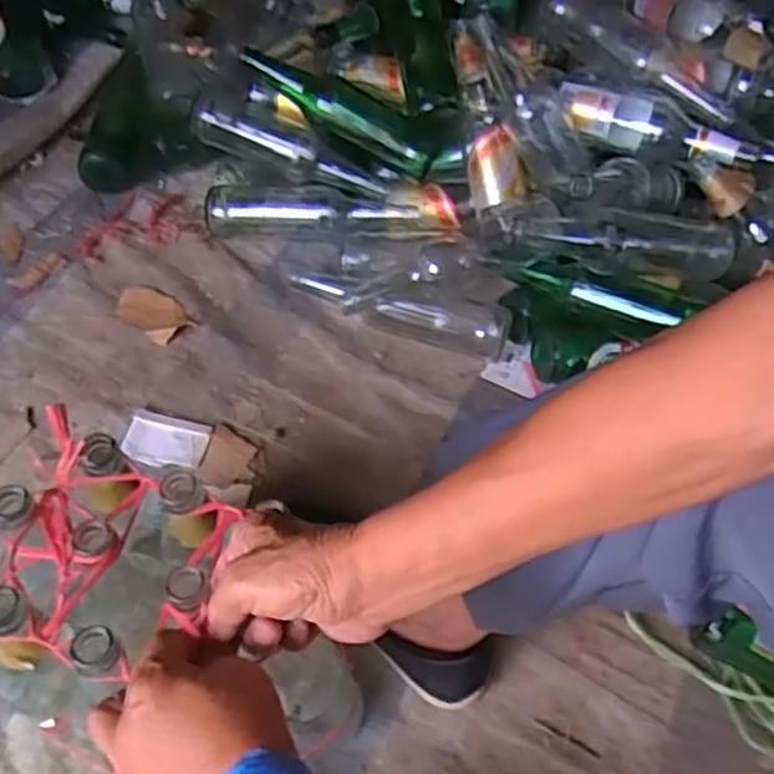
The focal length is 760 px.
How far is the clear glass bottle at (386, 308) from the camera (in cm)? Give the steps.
Edge pixels: (290, 275), (504, 339)
Real size ≈ 26.6 cm
Size in the image = √((504 - 290)² + (339 - 275)²) = 223 px
Depth = focal length · real size / size in the image = 760 · 26.6 / 223 = 90.7 cm
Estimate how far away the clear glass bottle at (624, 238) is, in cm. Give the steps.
Edge pixels: (512, 223), (736, 255)
Real size ≈ 24.2 cm
Size in the image = √((736 - 512)² + (255 - 223)²) = 226 px
Depth = focal length · real size / size in the image = 760 · 24.2 / 226 = 81.4 cm
